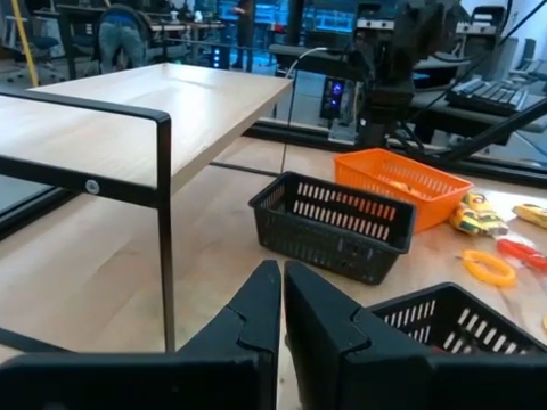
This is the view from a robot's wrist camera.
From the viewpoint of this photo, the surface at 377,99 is 0.671 metres away.
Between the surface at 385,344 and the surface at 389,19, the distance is 0.552 metres.
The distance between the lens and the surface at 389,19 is 0.518 metres.
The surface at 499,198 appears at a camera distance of 0.623 metres.
